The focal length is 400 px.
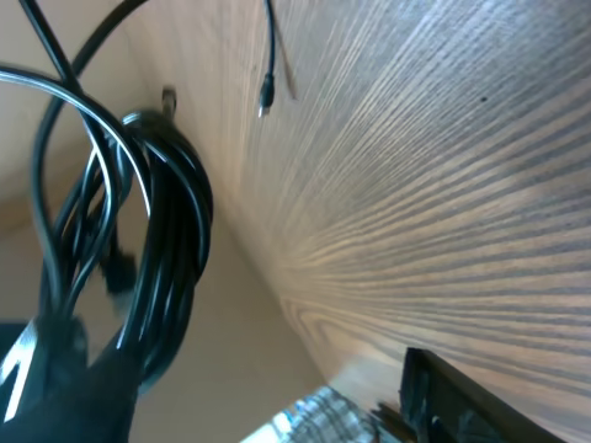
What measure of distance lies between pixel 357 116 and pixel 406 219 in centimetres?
6.3

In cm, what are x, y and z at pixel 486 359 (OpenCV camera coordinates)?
(10.9, 7.9, 23.2)

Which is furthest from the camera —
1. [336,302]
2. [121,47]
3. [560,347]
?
[121,47]

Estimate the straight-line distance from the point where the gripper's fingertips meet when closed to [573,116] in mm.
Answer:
107

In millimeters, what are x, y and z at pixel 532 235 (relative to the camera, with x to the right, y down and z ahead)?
(88, 5, 153)

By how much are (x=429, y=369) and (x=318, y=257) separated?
331 mm

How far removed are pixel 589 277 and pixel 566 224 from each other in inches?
0.84

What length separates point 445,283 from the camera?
22.6 centimetres

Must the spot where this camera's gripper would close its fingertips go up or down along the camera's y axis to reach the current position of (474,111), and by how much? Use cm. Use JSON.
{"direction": "up", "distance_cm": 7.4}

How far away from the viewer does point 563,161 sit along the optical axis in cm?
12.6

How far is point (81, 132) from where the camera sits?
890 millimetres

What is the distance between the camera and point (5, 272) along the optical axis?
873 millimetres

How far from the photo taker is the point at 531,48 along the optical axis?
0.12 meters

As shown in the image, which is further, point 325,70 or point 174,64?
point 174,64

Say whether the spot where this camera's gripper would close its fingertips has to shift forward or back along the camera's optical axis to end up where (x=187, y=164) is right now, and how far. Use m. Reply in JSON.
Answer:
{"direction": "forward", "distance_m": 0.051}

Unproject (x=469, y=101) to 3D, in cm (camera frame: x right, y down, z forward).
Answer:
(6.1, -4.2, 14.3)

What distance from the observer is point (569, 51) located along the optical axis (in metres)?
0.11

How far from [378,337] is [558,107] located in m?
0.31

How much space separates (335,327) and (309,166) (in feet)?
0.97

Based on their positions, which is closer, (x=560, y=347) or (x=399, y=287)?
(x=560, y=347)

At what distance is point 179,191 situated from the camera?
0.15 m

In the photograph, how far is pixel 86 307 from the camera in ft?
2.93

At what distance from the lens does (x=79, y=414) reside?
65 mm

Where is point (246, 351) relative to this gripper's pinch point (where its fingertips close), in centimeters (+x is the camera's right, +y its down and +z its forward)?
(-10.6, 26.1, 80.9)

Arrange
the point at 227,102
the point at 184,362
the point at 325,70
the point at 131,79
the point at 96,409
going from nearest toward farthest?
the point at 96,409, the point at 325,70, the point at 227,102, the point at 131,79, the point at 184,362

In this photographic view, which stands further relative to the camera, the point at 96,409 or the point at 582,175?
the point at 582,175

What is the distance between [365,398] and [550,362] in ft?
1.58
